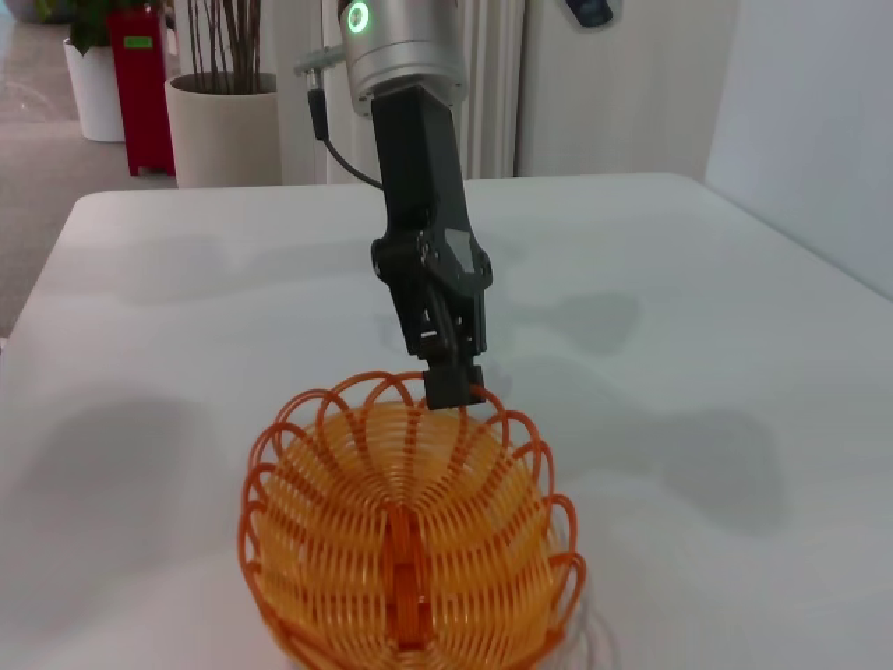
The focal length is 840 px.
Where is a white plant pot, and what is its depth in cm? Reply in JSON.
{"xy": [94, 83], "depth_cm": 337.8}
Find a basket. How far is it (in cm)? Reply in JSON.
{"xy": [405, 545], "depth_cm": 35.8}
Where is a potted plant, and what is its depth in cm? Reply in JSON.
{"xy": [221, 105], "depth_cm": 235.7}
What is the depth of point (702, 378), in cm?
49.7
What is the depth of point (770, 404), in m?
0.475
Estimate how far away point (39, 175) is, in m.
3.170
